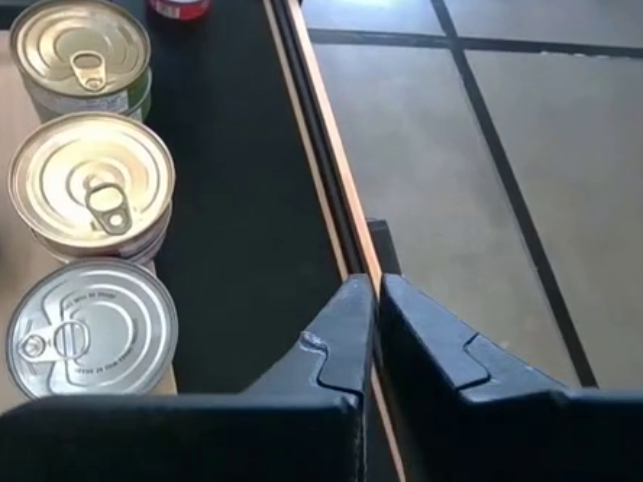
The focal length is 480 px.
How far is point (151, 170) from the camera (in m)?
0.28
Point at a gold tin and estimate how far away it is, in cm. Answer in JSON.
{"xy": [91, 165], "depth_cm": 27.5}
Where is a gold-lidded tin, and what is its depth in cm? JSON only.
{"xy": [78, 39], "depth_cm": 32.9}
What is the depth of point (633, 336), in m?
1.70
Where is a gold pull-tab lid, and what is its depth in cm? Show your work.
Pixel: (104, 200)
Opposite edges: (95, 217), (126, 202)
Apparent size = √((126 - 95)² + (217 - 202)²) = 34 px
True size ≈ 1.8 cm
Distance from the camera = focal length × true size / apparent size = 480 × 1.8 / 34 = 25.4 cm
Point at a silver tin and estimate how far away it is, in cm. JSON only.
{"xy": [91, 332], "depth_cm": 25.7}
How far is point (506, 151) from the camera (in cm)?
188.9
